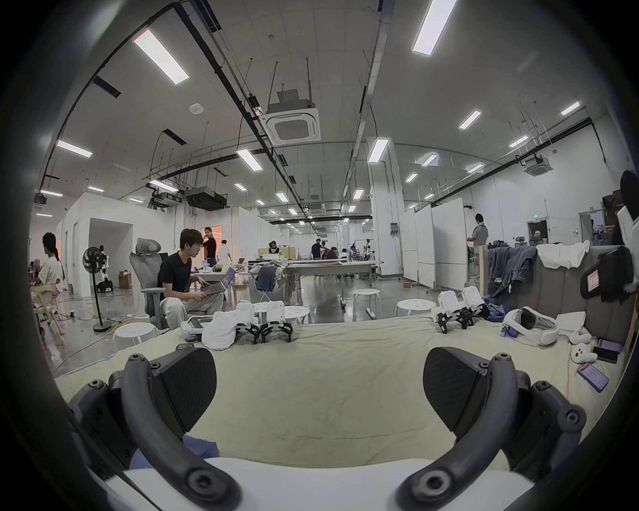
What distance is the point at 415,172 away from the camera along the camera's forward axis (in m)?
6.630

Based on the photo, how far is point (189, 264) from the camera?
150.4 centimetres

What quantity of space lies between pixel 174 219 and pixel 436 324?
8468mm

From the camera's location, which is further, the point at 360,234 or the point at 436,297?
the point at 360,234

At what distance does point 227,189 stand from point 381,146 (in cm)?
628.2

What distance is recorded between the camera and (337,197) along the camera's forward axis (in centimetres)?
797.9

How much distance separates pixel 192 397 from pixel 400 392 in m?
0.533

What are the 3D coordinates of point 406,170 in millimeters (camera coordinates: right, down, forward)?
(3461, -3407, 6559)

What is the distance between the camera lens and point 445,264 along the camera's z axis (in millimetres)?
3326

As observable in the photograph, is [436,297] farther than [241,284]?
No

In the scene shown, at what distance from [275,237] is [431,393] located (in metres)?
7.987

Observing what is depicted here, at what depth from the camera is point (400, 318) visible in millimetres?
988

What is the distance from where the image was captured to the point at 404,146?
6108 millimetres

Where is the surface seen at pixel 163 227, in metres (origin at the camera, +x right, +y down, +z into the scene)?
(-6.151, -1.117, 5.677)

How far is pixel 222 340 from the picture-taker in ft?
2.352

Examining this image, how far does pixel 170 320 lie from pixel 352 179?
7.573m

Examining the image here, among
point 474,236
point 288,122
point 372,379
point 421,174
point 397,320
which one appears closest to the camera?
point 372,379

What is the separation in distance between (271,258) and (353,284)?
3228mm

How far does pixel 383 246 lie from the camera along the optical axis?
5950mm

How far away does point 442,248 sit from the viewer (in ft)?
11.174

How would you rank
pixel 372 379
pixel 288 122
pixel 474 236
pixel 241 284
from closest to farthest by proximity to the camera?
pixel 372 379 → pixel 288 122 → pixel 474 236 → pixel 241 284

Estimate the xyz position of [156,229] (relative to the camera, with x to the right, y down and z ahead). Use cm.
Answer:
(-621.4, -99.2, 534.1)
